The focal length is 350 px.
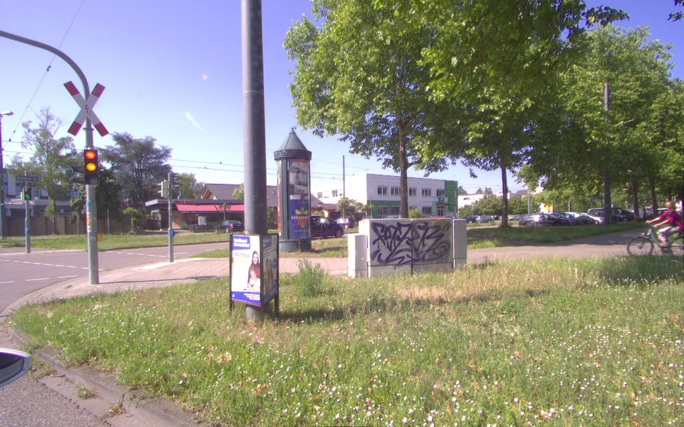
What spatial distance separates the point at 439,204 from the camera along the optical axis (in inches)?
3109

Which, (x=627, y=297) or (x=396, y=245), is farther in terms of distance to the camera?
(x=396, y=245)

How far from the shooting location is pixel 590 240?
1879cm

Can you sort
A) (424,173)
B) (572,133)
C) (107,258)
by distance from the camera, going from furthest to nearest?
(424,173)
(572,133)
(107,258)

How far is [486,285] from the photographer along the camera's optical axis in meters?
6.73

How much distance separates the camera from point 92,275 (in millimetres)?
10009

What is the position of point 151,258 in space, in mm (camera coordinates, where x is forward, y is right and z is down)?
(14286, -7808, 1527)

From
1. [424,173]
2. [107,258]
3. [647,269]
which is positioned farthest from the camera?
[424,173]

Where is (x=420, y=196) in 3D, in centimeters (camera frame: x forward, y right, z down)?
(7576, 1696, -496)

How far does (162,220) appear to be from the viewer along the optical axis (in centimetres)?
4749

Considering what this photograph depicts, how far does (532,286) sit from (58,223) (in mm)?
49513

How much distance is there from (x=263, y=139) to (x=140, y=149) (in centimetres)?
7249

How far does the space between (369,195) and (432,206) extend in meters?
18.7

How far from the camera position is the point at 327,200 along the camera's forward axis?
76806mm

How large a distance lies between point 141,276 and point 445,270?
8214mm

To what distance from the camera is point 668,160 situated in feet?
84.4

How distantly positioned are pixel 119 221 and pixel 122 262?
121 feet

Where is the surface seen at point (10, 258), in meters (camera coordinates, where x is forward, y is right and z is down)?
(13.79, -13.08, 1.48)

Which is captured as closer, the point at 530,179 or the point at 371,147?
the point at 371,147

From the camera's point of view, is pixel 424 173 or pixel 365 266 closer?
pixel 365 266

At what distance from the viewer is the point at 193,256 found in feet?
48.9

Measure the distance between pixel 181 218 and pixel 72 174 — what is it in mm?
12586

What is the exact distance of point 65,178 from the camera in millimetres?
38526
